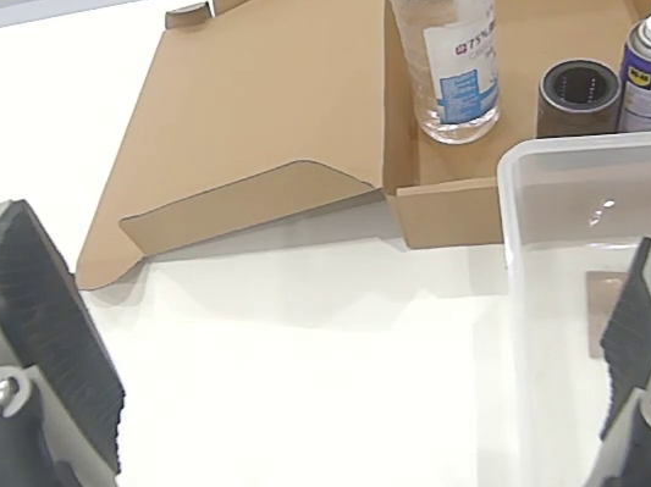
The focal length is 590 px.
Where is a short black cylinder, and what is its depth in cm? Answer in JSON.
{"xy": [577, 101], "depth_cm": 39.1}
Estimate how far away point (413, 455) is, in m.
0.34
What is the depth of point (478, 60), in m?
0.39
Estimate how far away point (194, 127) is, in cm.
51.2
